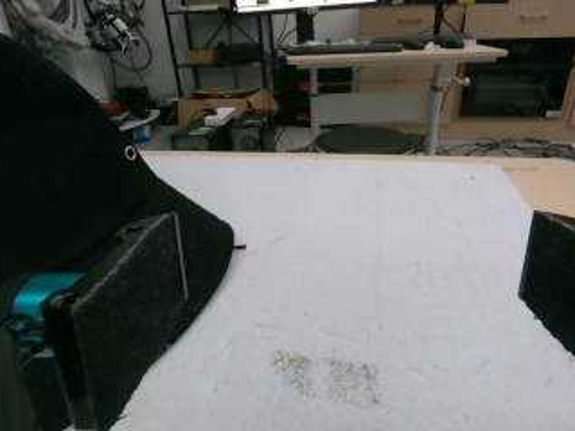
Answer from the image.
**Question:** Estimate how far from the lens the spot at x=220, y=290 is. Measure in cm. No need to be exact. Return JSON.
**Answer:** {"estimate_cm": 24}

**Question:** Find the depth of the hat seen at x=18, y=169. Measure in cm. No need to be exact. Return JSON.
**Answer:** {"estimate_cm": 21}

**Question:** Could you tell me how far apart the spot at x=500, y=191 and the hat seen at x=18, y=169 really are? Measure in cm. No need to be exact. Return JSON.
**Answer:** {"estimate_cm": 36}

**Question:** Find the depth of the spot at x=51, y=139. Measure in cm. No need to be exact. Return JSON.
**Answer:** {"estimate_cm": 22}

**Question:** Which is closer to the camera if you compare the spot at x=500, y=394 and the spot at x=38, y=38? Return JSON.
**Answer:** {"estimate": "spot at x=500, y=394"}

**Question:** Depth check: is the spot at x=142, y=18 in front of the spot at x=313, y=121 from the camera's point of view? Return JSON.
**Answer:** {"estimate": false}

